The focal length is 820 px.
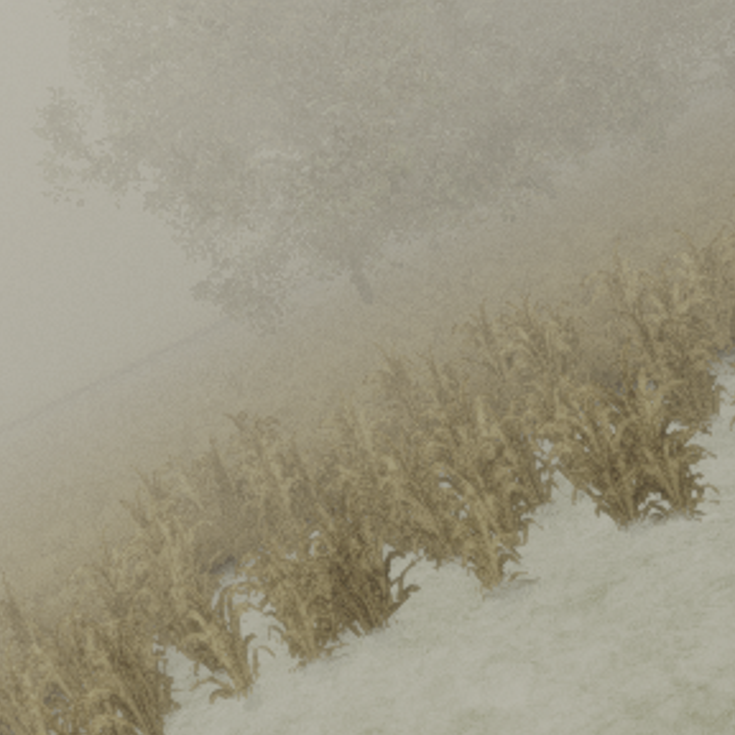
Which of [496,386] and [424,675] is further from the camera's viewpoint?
[496,386]

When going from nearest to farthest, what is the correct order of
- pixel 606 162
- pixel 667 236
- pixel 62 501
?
1. pixel 62 501
2. pixel 667 236
3. pixel 606 162

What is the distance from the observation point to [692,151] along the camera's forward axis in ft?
96.6

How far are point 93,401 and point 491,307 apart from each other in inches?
883

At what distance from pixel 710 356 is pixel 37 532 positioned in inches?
542

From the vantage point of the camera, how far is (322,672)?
8.71m

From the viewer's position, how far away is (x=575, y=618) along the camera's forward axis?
8.65 m

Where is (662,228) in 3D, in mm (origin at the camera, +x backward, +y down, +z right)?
(-19831, -3053, 6255)

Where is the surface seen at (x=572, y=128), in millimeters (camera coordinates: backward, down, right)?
(-28213, -7630, 6239)

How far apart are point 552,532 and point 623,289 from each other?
14.9ft

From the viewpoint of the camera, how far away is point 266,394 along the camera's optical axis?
21.3 m

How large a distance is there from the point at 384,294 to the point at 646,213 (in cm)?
813

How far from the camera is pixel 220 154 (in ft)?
75.5

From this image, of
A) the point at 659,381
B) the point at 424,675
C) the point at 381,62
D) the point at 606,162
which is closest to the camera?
the point at 424,675

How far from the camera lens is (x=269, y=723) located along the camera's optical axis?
28.1 feet

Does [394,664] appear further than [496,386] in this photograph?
No

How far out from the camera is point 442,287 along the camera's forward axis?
23.5 m

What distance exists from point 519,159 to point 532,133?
7.10ft

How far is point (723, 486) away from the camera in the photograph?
388 inches

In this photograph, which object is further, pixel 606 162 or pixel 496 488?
pixel 606 162

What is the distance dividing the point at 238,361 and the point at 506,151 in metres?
10.5

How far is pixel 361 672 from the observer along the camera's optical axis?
8.96 m
